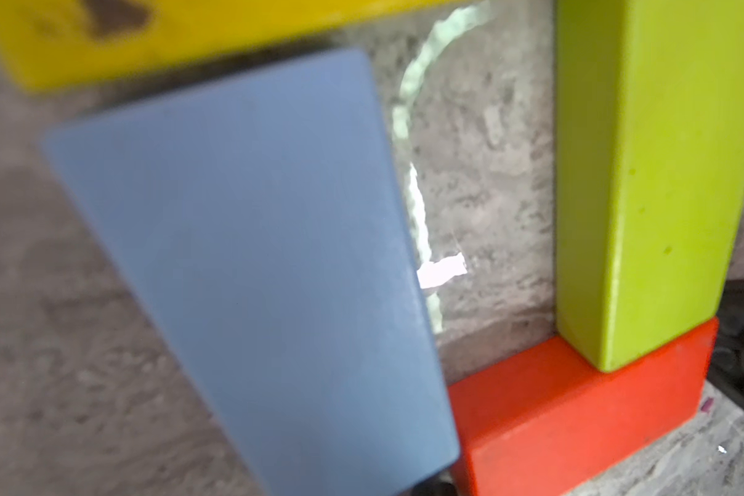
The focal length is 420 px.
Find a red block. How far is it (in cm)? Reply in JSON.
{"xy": [552, 421], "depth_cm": 7.7}
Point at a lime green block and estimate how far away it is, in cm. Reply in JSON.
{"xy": [671, 28], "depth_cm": 5.2}
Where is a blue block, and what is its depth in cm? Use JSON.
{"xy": [231, 185], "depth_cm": 3.9}
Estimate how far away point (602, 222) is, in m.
0.064
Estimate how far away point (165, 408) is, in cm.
6.2
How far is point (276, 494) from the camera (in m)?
0.057
